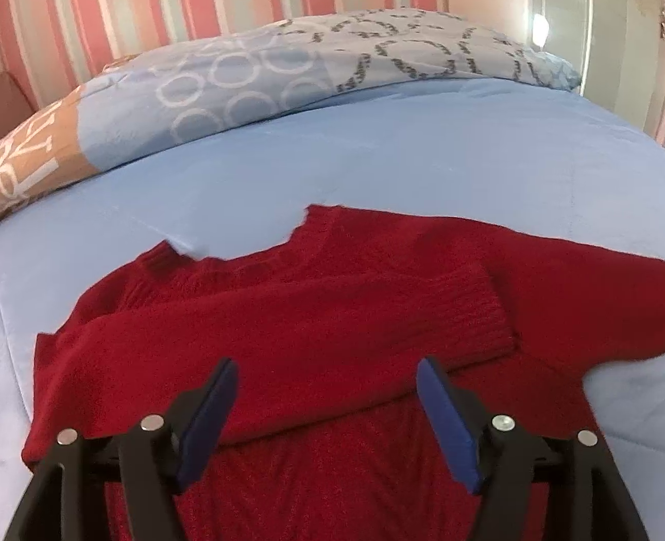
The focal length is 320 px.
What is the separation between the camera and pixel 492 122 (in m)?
0.433

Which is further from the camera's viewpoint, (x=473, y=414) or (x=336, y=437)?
(x=336, y=437)

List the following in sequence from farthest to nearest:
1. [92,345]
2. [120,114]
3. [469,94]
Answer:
1. [469,94]
2. [120,114]
3. [92,345]

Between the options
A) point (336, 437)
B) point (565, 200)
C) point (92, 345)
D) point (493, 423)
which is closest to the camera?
point (493, 423)

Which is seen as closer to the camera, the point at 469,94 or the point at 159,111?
the point at 159,111

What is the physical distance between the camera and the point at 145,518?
3.9 centimetres

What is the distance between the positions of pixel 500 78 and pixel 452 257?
0.602 meters

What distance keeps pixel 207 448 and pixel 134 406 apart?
0.141 m

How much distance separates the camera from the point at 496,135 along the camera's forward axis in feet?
1.319

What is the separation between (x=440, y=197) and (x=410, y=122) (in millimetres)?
204

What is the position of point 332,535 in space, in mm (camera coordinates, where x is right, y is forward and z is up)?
(1, 119, -132)

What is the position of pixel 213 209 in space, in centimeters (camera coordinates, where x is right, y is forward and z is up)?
(-13.3, 33.4, 6.9)

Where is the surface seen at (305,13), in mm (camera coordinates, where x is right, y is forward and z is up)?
(-112, 1076, 1153)

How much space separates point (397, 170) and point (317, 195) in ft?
0.328

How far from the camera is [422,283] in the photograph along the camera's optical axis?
218mm

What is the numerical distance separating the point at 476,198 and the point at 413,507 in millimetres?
287

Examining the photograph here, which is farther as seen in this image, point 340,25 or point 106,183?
point 340,25

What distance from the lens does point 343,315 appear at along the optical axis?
0.210 meters

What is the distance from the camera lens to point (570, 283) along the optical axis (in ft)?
0.683

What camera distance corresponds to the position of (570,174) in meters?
0.327

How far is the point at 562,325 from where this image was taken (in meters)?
0.181

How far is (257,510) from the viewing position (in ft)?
0.426

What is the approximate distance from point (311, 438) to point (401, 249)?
15.6cm
